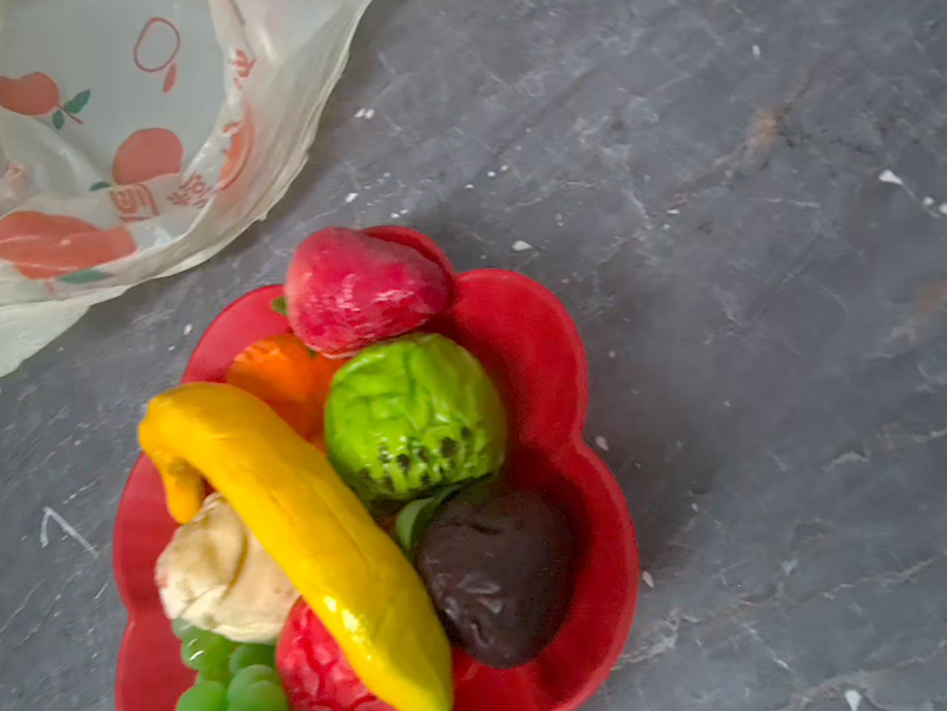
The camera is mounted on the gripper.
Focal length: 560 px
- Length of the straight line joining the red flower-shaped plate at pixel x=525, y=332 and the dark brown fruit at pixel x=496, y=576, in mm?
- Roughly 90 mm.
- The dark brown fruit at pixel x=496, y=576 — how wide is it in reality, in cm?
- Roughly 5 cm.
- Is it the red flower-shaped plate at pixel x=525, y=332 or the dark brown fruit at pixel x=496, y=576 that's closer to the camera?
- The dark brown fruit.
